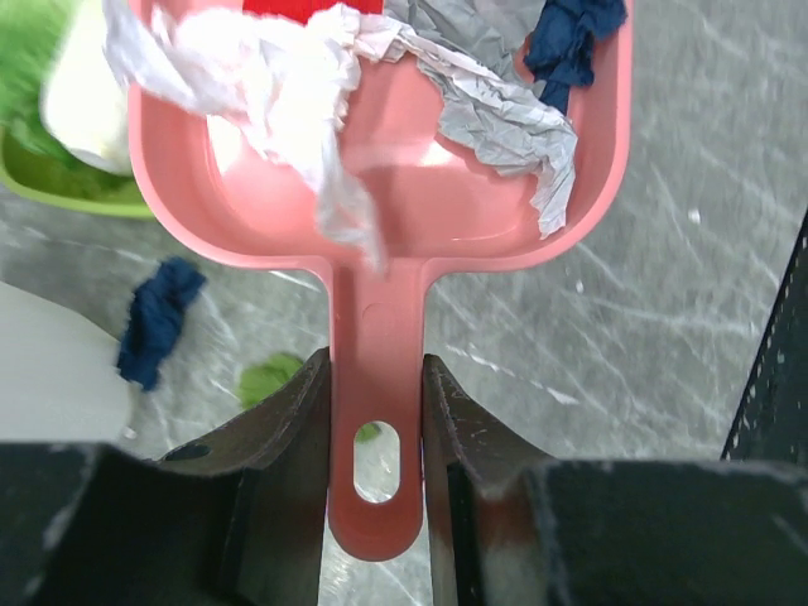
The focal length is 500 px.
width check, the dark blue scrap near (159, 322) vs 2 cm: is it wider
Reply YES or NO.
YES
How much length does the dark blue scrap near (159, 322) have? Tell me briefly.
Approximately 11.4 cm.
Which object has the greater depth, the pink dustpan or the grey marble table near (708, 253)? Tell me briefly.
The grey marble table, it's more distant.
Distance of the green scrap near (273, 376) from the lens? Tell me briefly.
Depth: 40.2 cm.
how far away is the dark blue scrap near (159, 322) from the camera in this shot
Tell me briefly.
Roughly 41.8 cm from the viewpoint.
